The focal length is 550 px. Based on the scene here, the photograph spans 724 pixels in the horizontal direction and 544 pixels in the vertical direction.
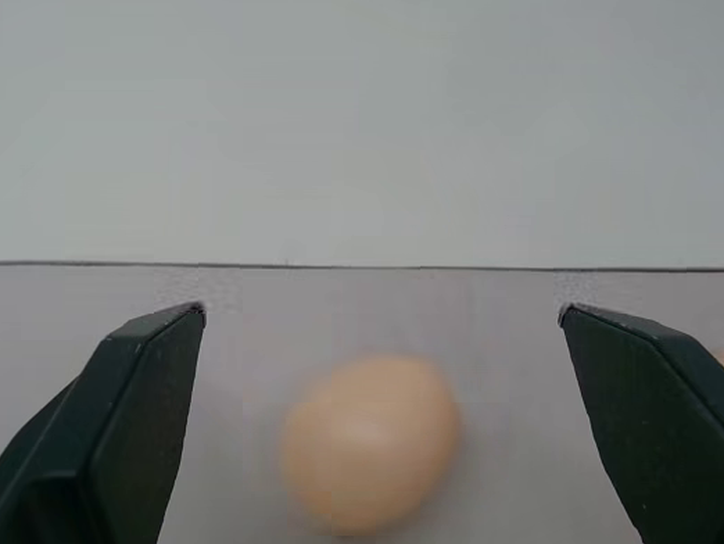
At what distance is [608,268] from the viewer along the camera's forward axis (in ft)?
0.73

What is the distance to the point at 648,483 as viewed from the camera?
77 mm

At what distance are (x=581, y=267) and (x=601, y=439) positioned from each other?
0.462 ft

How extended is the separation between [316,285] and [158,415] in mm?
122

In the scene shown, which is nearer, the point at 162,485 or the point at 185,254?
the point at 162,485

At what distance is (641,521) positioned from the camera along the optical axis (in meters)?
0.08

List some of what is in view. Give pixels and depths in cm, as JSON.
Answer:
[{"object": "egg", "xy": [371, 443], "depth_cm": 13.9}]

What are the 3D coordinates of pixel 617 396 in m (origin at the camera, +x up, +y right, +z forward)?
(-0.020, 0.040, 0.087)

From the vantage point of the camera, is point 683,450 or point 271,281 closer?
point 683,450

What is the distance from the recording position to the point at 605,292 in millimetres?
213

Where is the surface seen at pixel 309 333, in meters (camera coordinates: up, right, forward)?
(-0.020, -0.017, 0.179)

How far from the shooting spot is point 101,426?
0.195 ft

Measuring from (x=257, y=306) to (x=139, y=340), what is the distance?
113 mm

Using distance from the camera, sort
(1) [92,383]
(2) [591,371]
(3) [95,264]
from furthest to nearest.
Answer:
(3) [95,264], (2) [591,371], (1) [92,383]

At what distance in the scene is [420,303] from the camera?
0.20 meters

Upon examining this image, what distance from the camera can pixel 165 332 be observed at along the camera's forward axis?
0.261ft

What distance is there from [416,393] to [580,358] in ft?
0.20

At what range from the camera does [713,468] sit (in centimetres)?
6.5
